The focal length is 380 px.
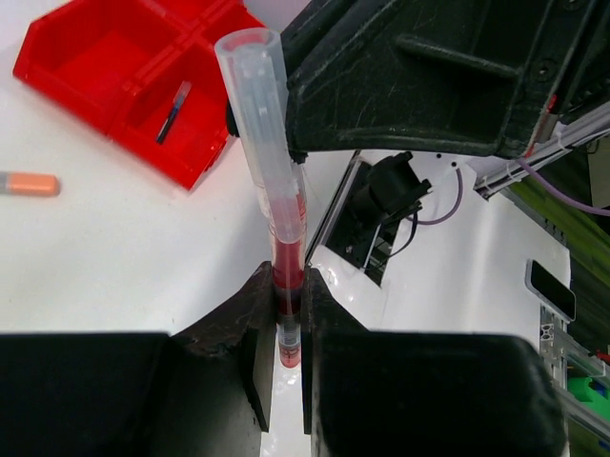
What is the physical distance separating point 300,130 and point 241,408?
0.180 ft

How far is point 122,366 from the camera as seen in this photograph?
3.2 centimetres

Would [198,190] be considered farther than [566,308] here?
No

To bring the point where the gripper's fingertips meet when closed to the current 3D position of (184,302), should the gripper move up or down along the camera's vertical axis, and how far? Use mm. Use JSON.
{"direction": "down", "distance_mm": 69}

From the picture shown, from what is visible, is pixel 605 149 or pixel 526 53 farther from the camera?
pixel 605 149

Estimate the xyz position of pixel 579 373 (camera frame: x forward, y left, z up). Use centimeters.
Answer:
(76.6, -56.9, -29.4)

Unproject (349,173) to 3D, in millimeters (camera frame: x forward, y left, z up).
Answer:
(660, -78, 103)

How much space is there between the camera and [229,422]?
0.208 feet

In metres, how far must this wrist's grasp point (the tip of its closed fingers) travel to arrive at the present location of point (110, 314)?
0.345

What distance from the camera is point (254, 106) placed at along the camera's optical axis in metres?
0.077

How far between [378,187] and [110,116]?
35.9cm

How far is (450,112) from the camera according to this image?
11.2 centimetres

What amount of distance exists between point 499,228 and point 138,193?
28.76 inches

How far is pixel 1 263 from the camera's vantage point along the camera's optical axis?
0.383 metres

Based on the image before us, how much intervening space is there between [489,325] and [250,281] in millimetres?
691

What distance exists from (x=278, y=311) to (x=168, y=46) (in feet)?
1.573

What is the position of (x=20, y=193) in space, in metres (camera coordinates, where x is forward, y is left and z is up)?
(0.410, 0.315, 0.042)

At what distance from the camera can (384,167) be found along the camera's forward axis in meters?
0.518

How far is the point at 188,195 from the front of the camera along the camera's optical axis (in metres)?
0.509

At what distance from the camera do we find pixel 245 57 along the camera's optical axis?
72mm

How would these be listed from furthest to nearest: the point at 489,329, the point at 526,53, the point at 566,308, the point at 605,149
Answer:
the point at 605,149 > the point at 566,308 > the point at 489,329 > the point at 526,53

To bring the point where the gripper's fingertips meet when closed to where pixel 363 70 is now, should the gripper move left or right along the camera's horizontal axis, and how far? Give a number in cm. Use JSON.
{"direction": "right", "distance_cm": 1.9}

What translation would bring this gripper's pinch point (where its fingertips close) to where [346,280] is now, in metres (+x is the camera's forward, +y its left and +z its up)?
(0.422, -0.069, -0.057)

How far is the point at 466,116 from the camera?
0.372 ft

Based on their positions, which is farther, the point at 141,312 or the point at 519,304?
the point at 519,304

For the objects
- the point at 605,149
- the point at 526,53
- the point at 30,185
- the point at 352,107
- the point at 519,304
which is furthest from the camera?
the point at 605,149

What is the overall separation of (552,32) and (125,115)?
45.7 cm
